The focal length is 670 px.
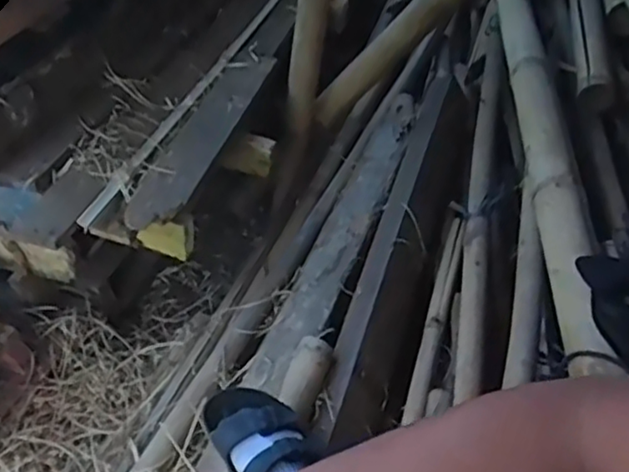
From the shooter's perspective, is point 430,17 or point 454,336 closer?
point 454,336

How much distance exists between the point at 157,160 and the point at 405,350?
1.674 feet

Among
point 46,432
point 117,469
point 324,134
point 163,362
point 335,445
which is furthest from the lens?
point 324,134

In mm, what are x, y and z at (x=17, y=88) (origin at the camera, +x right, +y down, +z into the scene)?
(-472, -234, 1058)

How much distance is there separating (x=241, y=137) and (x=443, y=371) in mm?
542

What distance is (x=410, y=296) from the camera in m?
1.099

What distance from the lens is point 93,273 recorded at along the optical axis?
4.389ft

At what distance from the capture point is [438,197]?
1173 mm

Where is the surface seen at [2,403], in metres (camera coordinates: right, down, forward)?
(-0.533, 0.285, 1.135)

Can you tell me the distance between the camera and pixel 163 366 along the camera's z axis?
127.6 cm

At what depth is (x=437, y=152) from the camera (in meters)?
1.170

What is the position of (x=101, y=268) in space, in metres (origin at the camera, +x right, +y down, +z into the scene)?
(-0.433, 0.067, 1.350)

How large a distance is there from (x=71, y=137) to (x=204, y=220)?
57.3 centimetres

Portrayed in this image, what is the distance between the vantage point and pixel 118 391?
46.80 inches

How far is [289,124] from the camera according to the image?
4.538ft

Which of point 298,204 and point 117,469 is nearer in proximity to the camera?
point 117,469

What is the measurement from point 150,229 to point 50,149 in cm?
22.0

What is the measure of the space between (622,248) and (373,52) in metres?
0.687

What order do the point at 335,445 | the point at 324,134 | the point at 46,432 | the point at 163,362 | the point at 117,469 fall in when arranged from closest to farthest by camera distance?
the point at 335,445, the point at 117,469, the point at 46,432, the point at 163,362, the point at 324,134

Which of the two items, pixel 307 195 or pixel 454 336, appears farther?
pixel 307 195

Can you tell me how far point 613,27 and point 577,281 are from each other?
0.732 meters

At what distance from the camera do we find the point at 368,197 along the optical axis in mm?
1256

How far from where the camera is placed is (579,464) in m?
0.325
